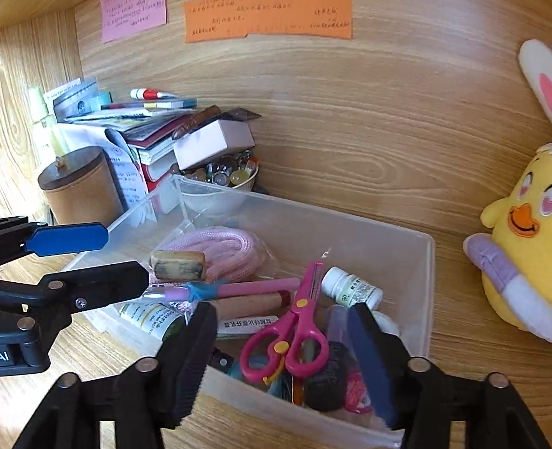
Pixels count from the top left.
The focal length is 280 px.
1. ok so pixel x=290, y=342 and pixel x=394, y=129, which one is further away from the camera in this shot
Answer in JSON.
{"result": "pixel x=394, y=129"}
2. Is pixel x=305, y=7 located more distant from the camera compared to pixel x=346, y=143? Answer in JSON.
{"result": false}
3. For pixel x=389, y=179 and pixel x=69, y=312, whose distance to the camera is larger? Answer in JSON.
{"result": "pixel x=389, y=179"}
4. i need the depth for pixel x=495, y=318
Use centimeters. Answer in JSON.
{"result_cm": 21.3}
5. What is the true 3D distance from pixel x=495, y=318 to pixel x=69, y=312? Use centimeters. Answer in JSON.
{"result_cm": 33.5}
